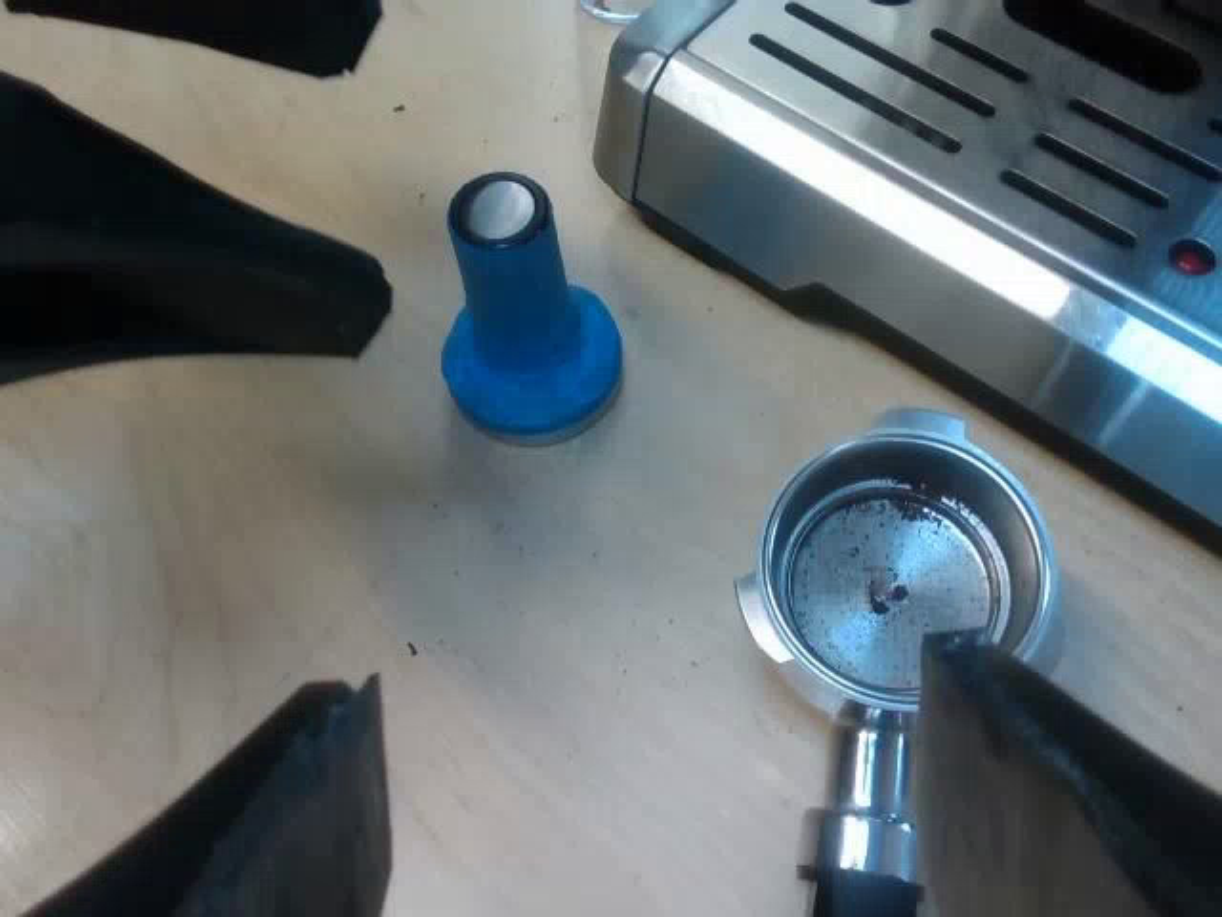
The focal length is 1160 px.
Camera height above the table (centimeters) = 28.3
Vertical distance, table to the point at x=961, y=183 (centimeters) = 5.6
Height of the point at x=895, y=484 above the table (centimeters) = 5.5
